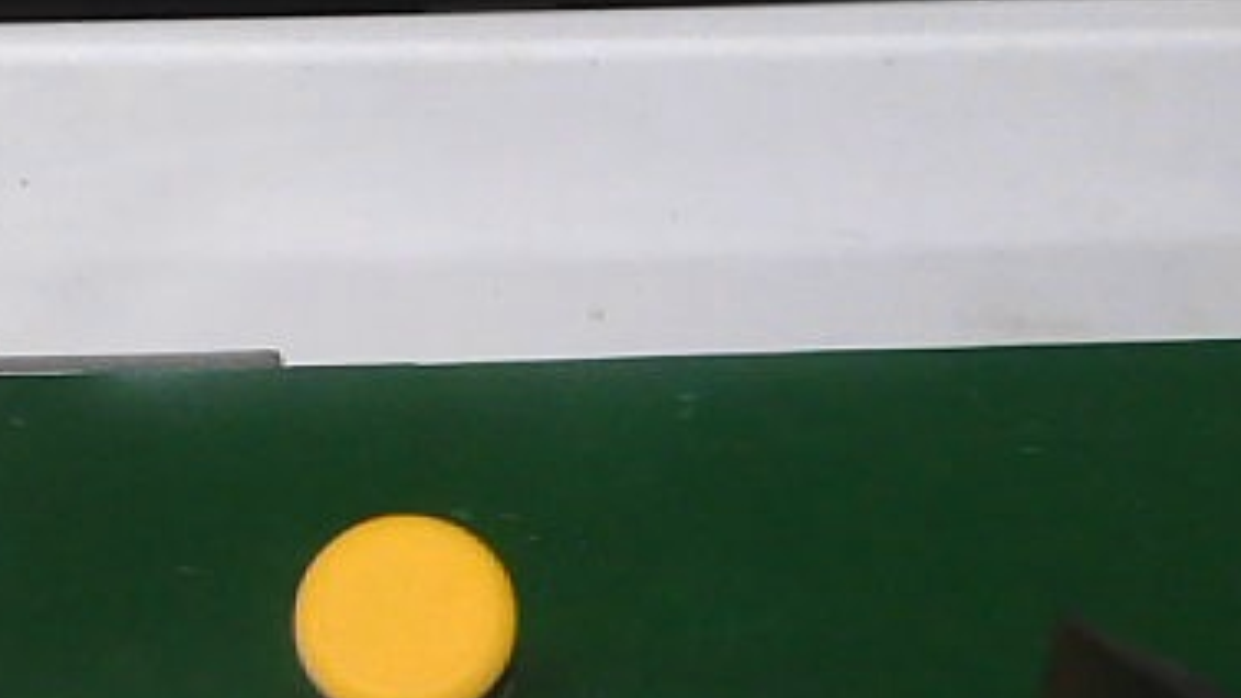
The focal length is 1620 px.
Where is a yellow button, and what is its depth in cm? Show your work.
Pixel: (406, 617)
Endpoints: (294, 620), (515, 620)
Apparent span = 515 - 294 = 221 px
True span ≈ 3.9 cm
Depth = focal length × true span / apparent span = 1620 × 3.9 / 221 = 28.6 cm
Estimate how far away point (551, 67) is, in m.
0.520
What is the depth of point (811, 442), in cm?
38.0
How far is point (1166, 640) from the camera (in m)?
0.359
